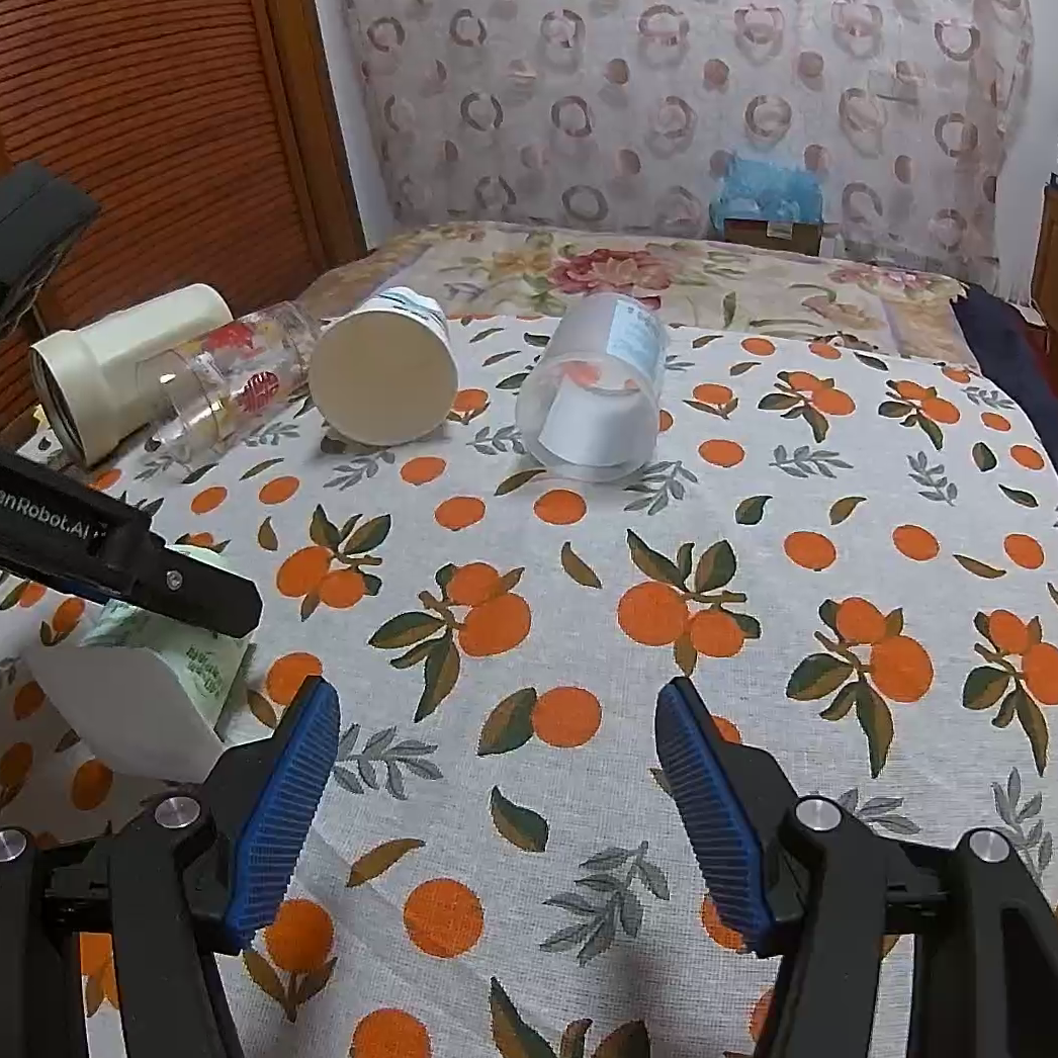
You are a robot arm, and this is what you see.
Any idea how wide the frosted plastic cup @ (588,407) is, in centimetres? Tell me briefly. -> I'd say 5.3 cm.
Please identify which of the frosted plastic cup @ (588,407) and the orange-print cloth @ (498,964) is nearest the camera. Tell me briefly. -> Going with the orange-print cloth.
